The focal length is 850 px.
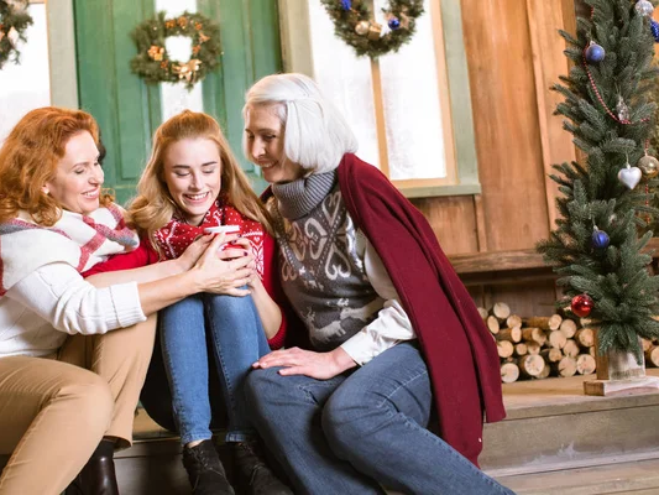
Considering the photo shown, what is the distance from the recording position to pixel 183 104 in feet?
14.4

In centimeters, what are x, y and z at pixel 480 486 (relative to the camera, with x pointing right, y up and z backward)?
(35, -55, -195)

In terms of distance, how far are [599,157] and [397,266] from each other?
47.2 inches

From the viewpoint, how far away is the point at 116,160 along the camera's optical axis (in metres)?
4.35

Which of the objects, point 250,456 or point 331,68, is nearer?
point 250,456

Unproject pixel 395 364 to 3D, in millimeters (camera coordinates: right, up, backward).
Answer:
(158, -282, -2045)

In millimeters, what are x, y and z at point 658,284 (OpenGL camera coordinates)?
(1113, -123, -2877)

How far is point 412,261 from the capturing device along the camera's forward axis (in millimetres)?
2075

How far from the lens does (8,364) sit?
6.80 ft

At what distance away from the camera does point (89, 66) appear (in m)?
4.33

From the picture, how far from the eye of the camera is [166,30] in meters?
4.33

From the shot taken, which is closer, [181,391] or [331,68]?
[181,391]

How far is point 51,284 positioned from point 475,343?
1.04 metres

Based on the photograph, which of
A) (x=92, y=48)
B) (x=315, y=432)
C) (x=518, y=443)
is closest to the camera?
(x=315, y=432)

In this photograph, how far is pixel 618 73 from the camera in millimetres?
2921

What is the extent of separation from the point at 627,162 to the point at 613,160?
51 millimetres

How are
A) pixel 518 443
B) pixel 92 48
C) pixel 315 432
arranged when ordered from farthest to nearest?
pixel 92 48
pixel 518 443
pixel 315 432

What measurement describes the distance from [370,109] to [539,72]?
929mm

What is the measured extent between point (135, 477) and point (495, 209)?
107 inches

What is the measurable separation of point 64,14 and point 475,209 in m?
2.35

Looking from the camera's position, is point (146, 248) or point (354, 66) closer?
point (146, 248)

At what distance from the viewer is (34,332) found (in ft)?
7.15

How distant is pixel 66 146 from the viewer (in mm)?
2197
